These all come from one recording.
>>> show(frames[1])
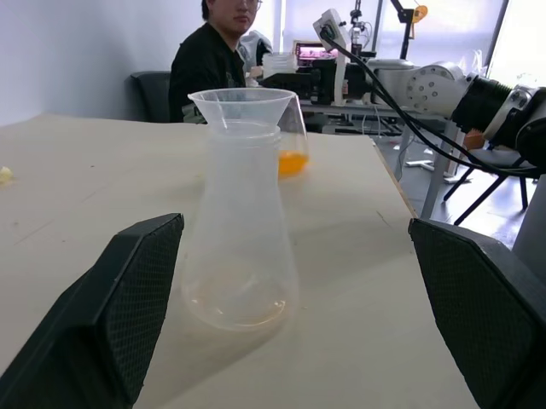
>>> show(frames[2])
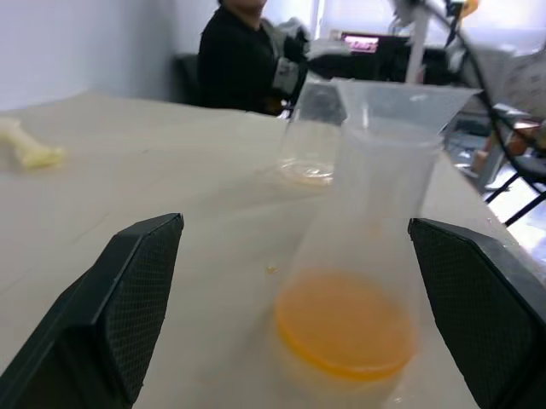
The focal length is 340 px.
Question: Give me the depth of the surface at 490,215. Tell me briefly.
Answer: About 364 millimeters from the camera.

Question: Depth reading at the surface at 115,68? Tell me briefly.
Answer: Roughly 815 millimeters.

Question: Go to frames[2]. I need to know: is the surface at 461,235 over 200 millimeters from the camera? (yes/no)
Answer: no

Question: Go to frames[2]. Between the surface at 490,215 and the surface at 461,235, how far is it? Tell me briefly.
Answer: Around 345 millimeters.

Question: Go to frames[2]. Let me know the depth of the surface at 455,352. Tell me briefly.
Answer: I'd estimate 74 millimeters.

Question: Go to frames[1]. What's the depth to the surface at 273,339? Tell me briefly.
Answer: The surface at 273,339 sits about 198 millimeters away.

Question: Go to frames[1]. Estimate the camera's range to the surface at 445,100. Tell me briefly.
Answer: Maybe 351 millimeters.

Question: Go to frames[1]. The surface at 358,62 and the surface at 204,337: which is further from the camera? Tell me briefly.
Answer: The surface at 358,62 is further away.

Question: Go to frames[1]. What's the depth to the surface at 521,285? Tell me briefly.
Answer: About 62 millimeters from the camera.

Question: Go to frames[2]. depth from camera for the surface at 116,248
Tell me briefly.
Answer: 70 millimeters.

